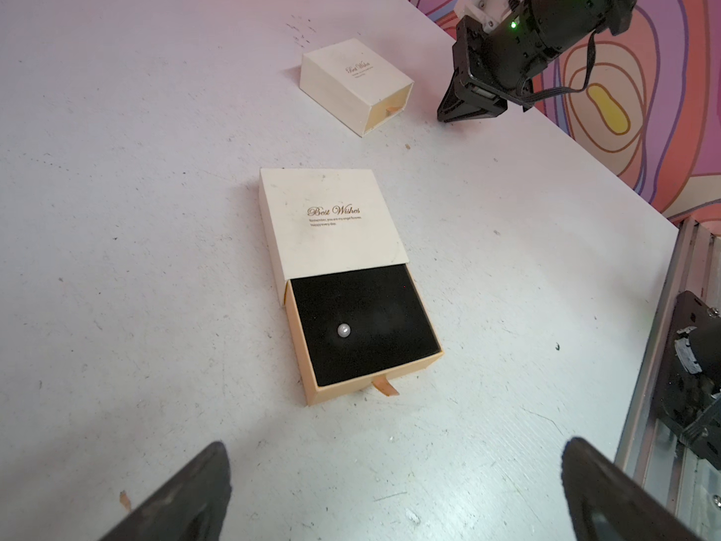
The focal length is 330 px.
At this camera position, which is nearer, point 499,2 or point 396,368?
point 396,368

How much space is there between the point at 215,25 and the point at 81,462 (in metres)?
0.413

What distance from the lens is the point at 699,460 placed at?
0.257 m

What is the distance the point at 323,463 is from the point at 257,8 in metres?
0.498

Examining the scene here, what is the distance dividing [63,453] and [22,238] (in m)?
0.125

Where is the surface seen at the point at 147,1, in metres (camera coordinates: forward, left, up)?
(0.383, 0.225, 0.269)

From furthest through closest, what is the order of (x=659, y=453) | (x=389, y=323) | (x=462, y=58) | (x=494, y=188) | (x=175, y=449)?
(x=494, y=188) > (x=462, y=58) > (x=659, y=453) > (x=389, y=323) > (x=175, y=449)

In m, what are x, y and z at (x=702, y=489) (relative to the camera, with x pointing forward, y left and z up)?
(0.241, -0.276, -0.165)

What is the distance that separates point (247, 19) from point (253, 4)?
0.135 feet

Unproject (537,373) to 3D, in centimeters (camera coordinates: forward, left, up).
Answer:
(26.3, -14.7, -8.0)

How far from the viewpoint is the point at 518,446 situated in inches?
8.95

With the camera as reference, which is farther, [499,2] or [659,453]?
[499,2]

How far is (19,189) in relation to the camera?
235 millimetres

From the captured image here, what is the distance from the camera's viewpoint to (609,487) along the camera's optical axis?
69mm

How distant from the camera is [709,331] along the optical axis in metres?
0.290

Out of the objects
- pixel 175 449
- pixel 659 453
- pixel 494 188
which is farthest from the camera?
pixel 494 188

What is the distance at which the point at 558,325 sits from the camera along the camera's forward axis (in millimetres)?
297

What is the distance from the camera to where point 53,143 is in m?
0.260

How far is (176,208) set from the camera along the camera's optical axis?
0.258 m

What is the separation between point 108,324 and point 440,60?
0.534 metres

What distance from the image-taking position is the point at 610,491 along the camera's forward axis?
0.068 metres

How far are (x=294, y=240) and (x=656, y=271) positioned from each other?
17.52 inches
